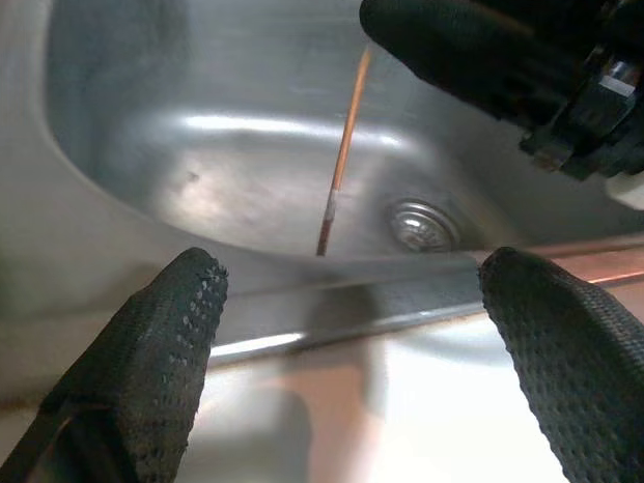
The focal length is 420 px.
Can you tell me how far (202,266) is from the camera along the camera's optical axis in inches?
3.56

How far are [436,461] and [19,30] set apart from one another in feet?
0.829

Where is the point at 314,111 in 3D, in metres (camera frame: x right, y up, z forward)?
(-0.009, 0.154, 0.497)

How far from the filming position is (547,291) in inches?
3.17

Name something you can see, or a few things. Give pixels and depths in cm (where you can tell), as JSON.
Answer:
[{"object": "drain", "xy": [422, 224], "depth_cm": 49.2}, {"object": "thin orange-brown chopstick", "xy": [339, 169]}]

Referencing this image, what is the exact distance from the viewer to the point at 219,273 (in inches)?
3.75

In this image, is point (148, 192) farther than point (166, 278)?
Yes

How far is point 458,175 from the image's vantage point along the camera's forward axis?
0.528 m

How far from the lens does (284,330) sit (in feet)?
0.396

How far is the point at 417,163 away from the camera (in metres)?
0.542

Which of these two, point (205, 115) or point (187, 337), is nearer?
point (187, 337)

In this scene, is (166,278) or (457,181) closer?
(166,278)

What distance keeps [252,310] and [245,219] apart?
29.3 cm

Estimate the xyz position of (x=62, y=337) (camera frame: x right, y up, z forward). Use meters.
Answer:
(-0.065, -0.024, 0.104)

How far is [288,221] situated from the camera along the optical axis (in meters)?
0.421

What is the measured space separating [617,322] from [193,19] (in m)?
0.407

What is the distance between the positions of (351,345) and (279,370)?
0.079 ft

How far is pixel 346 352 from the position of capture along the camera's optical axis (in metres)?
0.126
